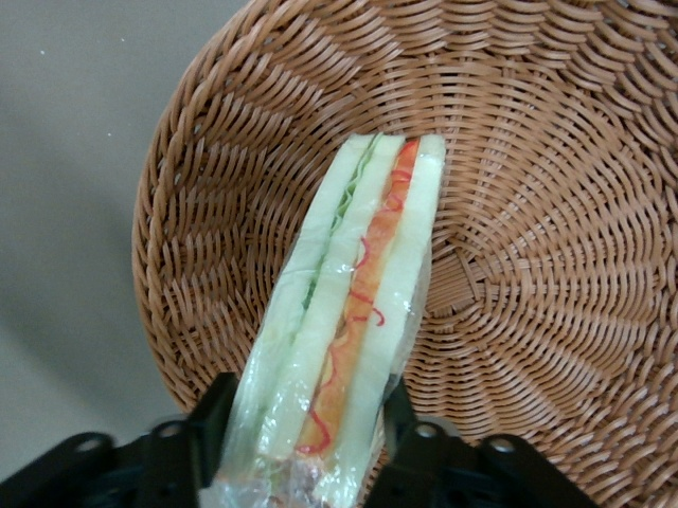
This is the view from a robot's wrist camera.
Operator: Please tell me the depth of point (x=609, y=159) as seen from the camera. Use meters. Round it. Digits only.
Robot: 0.19
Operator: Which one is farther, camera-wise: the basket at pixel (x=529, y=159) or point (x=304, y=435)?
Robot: basket at pixel (x=529, y=159)
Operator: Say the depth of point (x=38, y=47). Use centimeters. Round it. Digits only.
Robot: 22
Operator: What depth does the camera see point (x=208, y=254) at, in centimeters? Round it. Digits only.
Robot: 22
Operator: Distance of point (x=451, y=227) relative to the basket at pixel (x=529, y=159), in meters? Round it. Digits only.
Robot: 0.05
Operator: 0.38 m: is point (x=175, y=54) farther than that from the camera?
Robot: no
